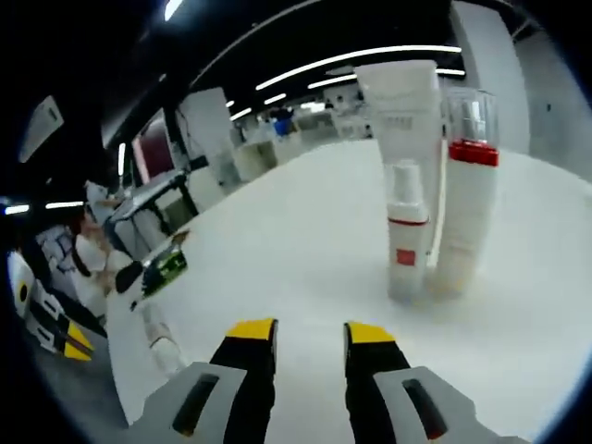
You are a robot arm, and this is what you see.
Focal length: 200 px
Need to know the nearer one: the spot at (174,310) or the small pump bottle located at (406,233).
Answer:
The small pump bottle located at (406,233)
Need to know the nearer one: the spot at (333,184) or the spot at (392,351).
Answer:
The spot at (392,351)
Need to know the nearer one: the spot at (228,174) or the spot at (224,215).
Answer:
The spot at (224,215)
Need to know the nearer one: the spot at (242,155) or the spot at (261,92).
Answer:
The spot at (242,155)
Estimate, in the real 3D scene, the distance from the small pump bottle located at (406,233) to the spot at (242,155).
Answer:
3.605 meters
What's the straight distance from the spot at (174,310) over to the spot at (228,174)?
Answer:
4.082 meters
